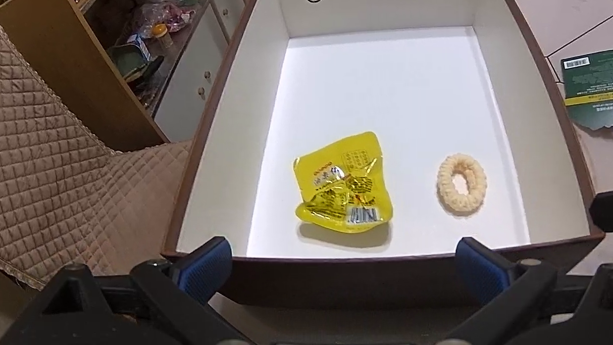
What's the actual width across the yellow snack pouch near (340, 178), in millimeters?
75 mm.
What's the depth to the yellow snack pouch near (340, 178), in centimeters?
33.1 cm.
